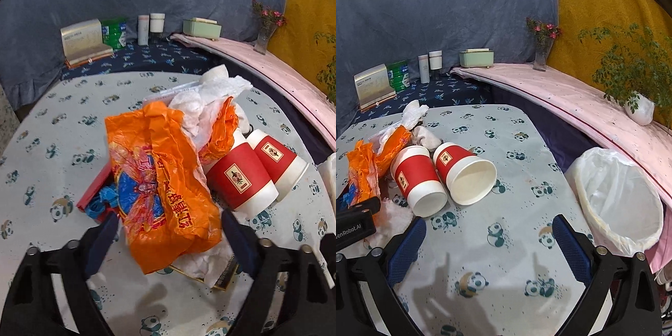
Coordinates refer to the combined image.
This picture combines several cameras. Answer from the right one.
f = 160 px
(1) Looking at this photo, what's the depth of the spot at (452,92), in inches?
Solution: That's 26.2 in.
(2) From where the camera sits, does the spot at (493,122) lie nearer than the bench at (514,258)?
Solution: Nope.
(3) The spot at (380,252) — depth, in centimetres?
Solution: 5.5 cm or so.
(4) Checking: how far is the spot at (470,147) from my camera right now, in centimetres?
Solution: Maybe 31.0 cm.
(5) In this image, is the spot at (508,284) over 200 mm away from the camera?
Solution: Nope.
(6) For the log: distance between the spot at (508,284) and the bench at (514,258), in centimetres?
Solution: Roughly 3.4 cm.
